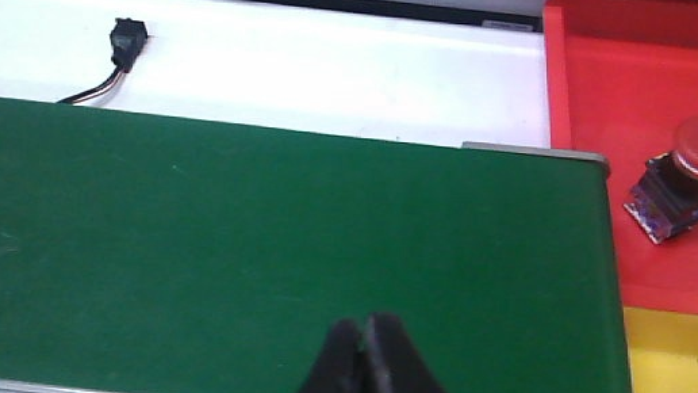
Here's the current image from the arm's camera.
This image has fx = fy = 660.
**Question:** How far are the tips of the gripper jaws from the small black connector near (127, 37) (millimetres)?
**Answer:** Approx. 404 millimetres.

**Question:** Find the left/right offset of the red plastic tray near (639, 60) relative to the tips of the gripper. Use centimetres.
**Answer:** 20.1 centimetres right.

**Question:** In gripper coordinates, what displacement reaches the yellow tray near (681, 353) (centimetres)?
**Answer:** 16.8 centimetres right / 13.4 centimetres down / 20.0 centimetres forward.

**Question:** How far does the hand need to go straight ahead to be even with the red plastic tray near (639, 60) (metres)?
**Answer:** Approx. 0.382 metres.

